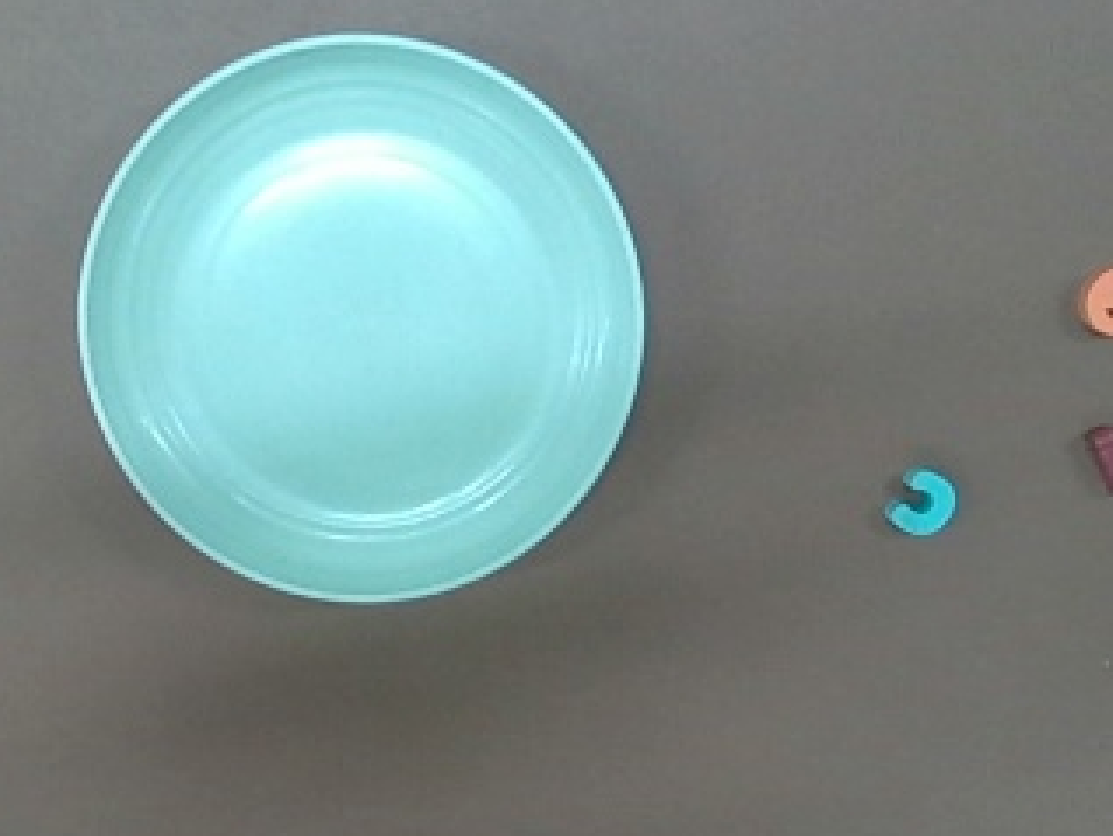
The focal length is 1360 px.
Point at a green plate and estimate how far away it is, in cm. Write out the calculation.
Location: (365, 274)
Edge pixels: (362, 36), (362, 599)
Span in the image = 599 − 36 = 563 px
Physical span ≈ 19.6 cm
Depth = focal length × physical span / span in the image = 1360 × 19.6 / 563 = 47.3 cm
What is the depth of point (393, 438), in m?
0.50
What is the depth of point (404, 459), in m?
0.51
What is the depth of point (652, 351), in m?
0.50
